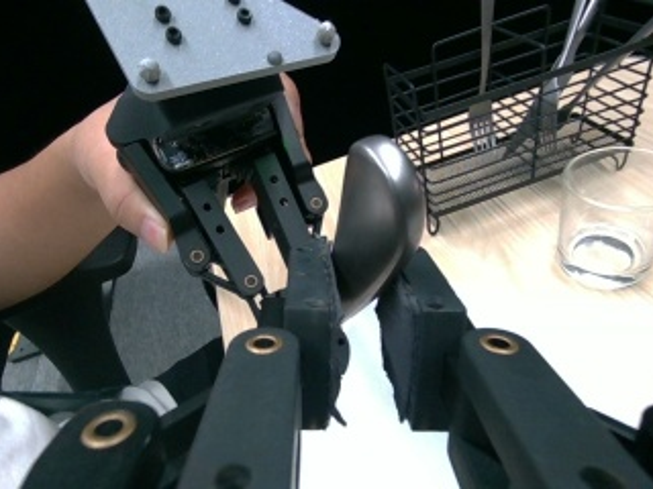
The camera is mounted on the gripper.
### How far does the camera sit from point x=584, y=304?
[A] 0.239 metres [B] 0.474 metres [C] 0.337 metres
[C]

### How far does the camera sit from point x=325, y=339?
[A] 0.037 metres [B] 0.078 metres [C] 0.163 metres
[B]

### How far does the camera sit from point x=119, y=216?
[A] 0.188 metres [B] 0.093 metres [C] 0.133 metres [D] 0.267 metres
[A]

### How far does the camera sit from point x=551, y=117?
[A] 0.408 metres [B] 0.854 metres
[A]

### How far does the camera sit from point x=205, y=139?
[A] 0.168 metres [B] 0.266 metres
[A]

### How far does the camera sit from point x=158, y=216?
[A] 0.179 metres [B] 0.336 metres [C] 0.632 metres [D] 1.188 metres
[A]

